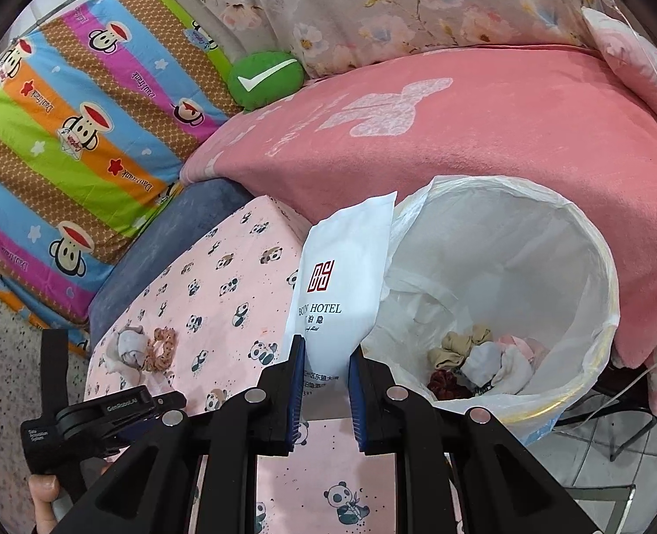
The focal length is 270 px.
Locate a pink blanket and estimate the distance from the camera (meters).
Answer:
[455,132], 0.284 meters

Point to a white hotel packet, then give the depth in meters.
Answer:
(341, 286), 0.105 meters

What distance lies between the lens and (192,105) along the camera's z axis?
2.939ft

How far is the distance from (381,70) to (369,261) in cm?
81.1

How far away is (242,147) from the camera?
66.5 centimetres

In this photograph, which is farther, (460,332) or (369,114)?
(369,114)

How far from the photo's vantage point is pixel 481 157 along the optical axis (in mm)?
246

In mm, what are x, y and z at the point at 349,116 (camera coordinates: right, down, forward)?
(40, -283, 455)

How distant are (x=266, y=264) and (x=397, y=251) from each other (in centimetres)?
16.7

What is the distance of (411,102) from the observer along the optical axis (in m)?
0.395

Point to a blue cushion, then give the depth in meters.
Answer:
[157,246], 0.691 meters

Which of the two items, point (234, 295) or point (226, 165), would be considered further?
point (226, 165)

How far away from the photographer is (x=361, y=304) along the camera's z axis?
3.82 inches

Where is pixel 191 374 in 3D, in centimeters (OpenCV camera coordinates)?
(-16.4, 12.8, 27.8)

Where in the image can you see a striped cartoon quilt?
(75, 129)

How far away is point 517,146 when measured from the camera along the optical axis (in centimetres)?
22.5

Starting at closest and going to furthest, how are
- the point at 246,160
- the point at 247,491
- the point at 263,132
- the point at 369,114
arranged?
the point at 247,491 → the point at 369,114 → the point at 246,160 → the point at 263,132

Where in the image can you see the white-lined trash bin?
[587, 246]

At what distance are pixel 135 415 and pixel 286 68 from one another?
1.273 meters

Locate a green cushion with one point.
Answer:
[264, 78]

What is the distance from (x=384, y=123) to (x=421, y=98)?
112 millimetres

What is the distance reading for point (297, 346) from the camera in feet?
0.338

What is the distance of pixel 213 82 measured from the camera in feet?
3.054
